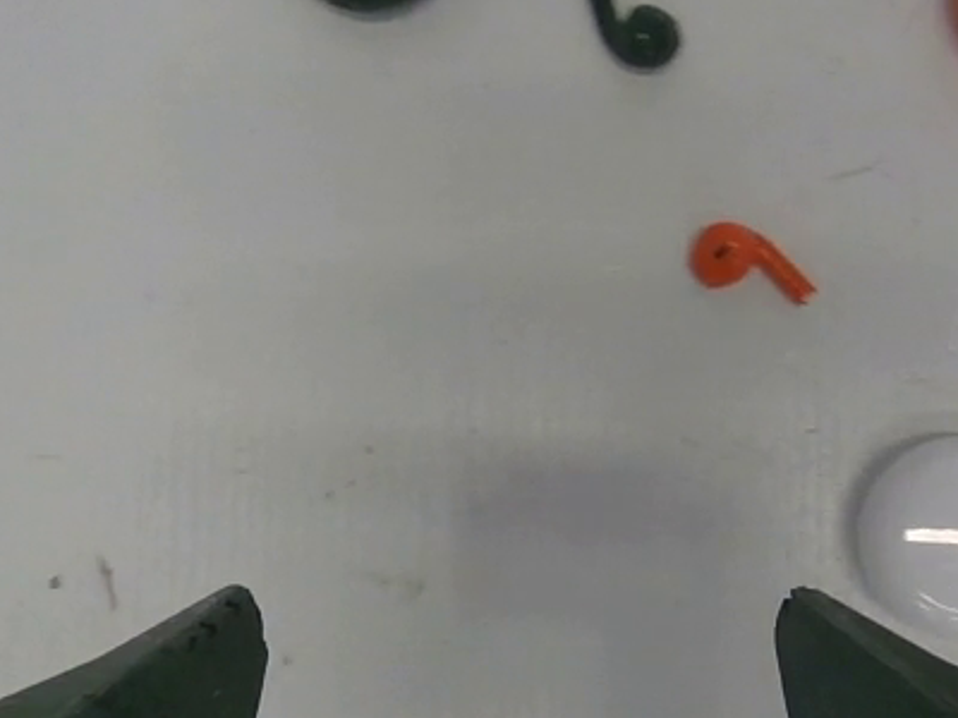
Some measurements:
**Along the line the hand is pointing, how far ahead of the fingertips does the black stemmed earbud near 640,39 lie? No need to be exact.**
157 mm

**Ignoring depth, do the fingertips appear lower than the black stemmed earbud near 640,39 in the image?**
yes

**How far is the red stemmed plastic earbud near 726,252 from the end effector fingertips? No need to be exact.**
126 mm

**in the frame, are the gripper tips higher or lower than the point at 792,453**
lower

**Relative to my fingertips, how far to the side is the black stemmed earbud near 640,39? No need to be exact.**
right: 29 mm

